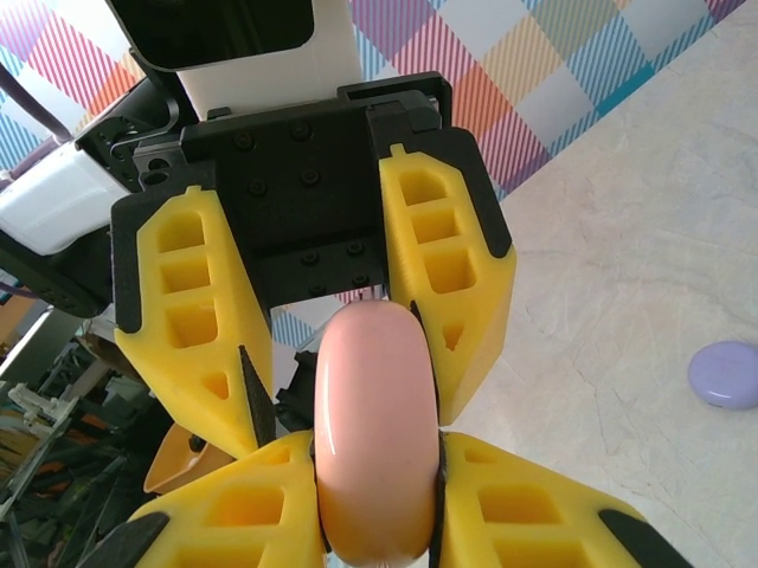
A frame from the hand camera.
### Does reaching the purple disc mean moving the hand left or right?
Right

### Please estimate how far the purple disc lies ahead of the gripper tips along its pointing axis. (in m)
0.192 m

